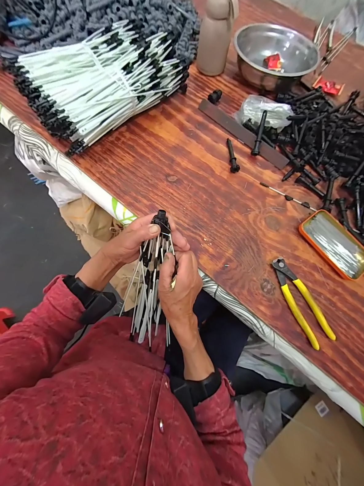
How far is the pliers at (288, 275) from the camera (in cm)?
36.1
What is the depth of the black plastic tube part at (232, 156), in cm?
45.5
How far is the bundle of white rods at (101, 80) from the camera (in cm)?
43.6
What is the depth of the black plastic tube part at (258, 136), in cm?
45.1
